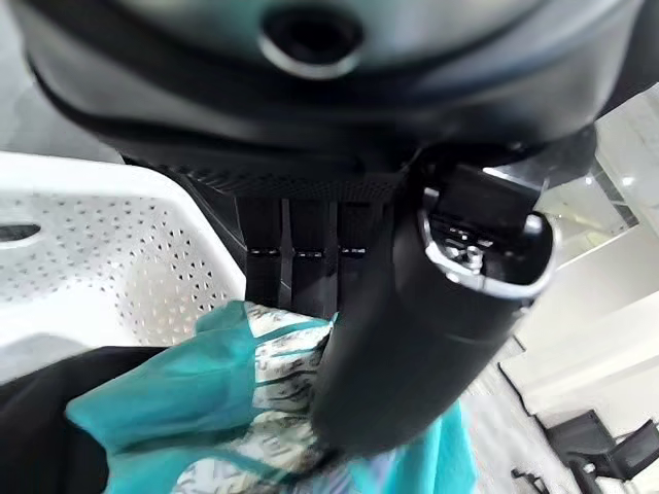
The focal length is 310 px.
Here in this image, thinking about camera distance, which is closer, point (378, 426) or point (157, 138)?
point (157, 138)

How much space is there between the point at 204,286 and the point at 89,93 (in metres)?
0.217

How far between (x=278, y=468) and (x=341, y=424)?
0.075 feet

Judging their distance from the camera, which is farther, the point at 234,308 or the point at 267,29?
the point at 234,308

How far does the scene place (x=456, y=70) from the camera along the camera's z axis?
0.051m

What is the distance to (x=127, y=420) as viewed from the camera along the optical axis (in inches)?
3.83

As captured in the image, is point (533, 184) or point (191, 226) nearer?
point (533, 184)

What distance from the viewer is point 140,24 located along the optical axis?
0.147 feet

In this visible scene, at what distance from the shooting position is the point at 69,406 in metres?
0.108

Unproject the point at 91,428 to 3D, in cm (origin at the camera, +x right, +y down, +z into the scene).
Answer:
(-8.1, 5.4, 9.9)

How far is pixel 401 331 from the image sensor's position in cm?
7.4

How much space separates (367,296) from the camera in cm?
8.1

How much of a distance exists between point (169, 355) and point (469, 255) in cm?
10.1

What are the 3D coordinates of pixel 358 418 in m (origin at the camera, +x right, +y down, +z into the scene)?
(0.004, 0.045, 0.087)

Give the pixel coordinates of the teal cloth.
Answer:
(174,412)

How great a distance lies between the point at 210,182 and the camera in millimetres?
90

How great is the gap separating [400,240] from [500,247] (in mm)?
24

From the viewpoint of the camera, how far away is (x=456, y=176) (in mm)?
74
